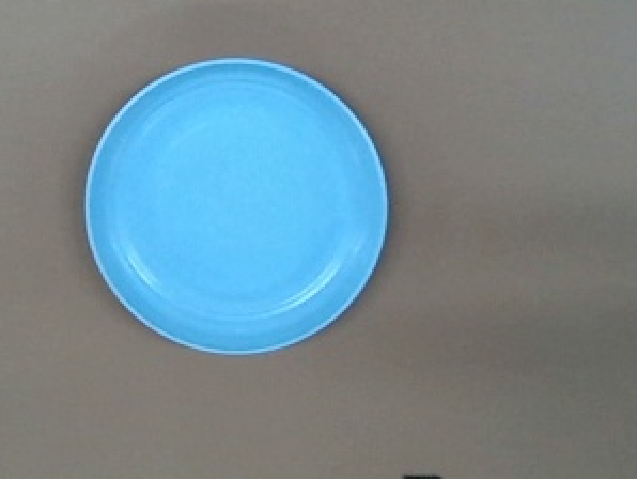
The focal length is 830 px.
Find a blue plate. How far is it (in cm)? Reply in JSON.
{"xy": [236, 189], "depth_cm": 56.1}
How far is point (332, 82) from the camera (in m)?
0.548
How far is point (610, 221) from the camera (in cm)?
55.4
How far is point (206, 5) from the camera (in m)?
0.543
